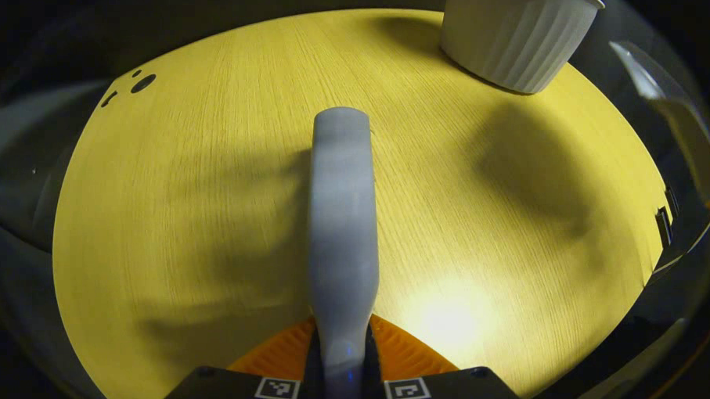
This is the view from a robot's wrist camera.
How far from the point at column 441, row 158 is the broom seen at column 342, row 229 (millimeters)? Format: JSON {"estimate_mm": 142}
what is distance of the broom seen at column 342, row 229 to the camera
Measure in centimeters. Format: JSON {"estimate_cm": 11.5}
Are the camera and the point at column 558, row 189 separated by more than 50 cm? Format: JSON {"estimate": false}
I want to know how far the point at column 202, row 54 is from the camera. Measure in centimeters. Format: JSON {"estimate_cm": 29.8}
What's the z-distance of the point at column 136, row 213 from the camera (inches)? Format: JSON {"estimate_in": 6.8}
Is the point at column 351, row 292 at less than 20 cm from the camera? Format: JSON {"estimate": true}
